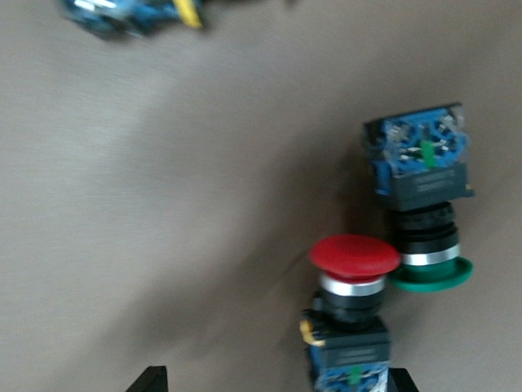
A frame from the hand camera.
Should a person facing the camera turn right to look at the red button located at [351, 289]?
no
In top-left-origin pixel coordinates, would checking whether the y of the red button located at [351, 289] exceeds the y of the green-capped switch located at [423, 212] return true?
yes
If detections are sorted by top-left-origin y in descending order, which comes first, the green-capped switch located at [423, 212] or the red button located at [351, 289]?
the red button
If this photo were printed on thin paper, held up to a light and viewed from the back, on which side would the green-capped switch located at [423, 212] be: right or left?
left
